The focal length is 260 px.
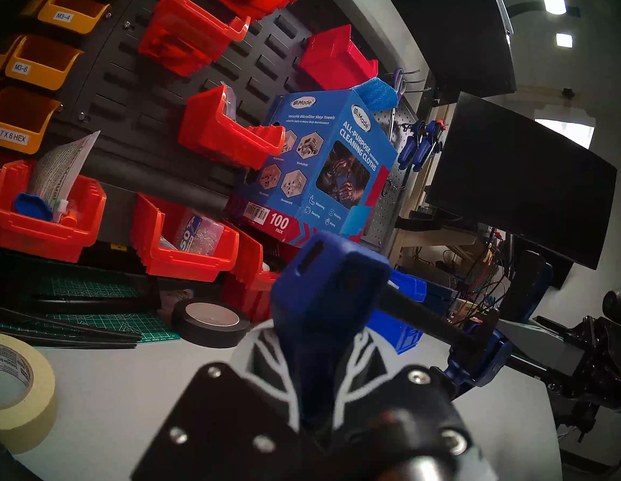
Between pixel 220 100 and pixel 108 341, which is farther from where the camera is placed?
pixel 220 100

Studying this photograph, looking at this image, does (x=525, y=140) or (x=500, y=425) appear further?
(x=525, y=140)

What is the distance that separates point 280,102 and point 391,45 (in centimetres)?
73.7

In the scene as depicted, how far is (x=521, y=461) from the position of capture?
234mm

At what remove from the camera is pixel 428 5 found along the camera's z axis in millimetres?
607

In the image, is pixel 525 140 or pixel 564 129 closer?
pixel 525 140

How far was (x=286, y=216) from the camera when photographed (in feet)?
1.200

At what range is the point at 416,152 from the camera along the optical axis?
0.791 metres

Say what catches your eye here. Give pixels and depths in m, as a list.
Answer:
- blue end block [328, 282]: 0.079 m

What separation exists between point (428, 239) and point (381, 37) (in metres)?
0.825

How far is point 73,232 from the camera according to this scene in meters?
0.204

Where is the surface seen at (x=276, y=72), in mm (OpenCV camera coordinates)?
(-69, -333, 497)

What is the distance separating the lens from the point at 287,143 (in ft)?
1.321

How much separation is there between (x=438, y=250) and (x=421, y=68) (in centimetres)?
118.5

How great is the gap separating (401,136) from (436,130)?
121 millimetres

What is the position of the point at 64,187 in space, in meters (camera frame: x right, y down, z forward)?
(-0.236, -0.052, 0.214)

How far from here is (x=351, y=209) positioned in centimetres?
43.5

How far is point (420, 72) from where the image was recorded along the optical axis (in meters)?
1.050
